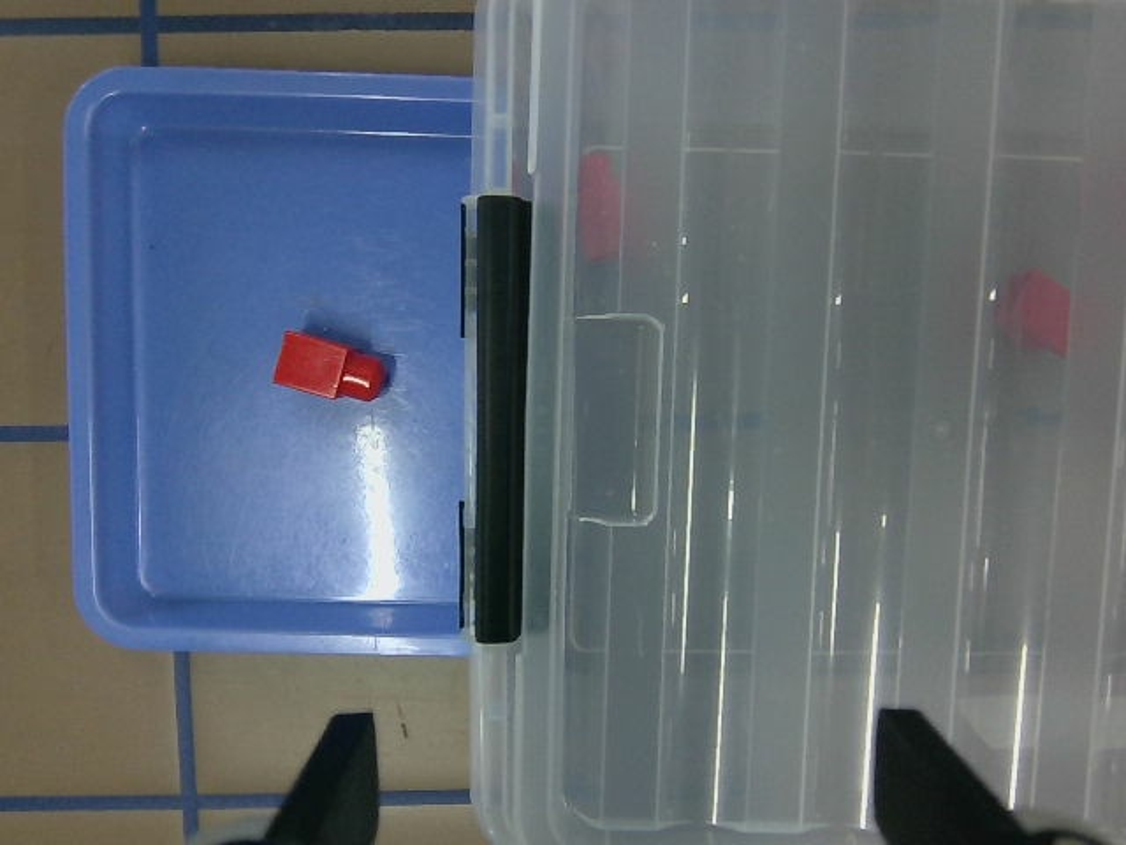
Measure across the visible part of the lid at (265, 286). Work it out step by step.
Physical size ≈ 33.4 cm
Edge pixels: (260, 648), (269, 73)
Size in pixels = √((269 - 260)² + (648 - 73)²) = 575 px
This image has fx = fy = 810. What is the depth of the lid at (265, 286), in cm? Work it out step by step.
Distance from the camera = focal length · physical size / size in pixels = 810 · 33.4 / 575 = 47.1 cm
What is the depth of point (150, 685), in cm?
51.0
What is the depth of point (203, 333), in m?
0.49
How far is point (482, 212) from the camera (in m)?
0.32
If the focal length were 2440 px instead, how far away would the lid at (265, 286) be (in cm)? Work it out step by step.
Distance from the camera = focal length · physical size / size in pixels = 2440 · 33.4 / 575 = 141.7 cm
